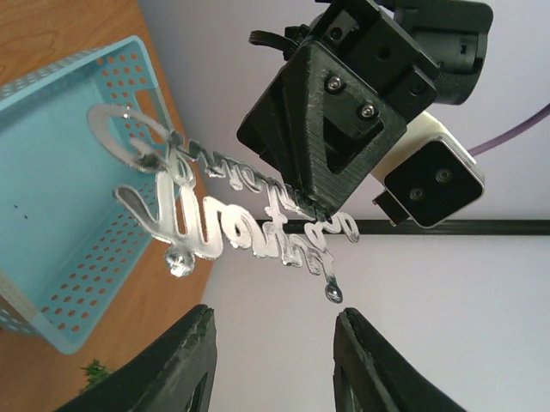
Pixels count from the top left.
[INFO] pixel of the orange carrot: no orange carrot in view
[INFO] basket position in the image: (51, 215)
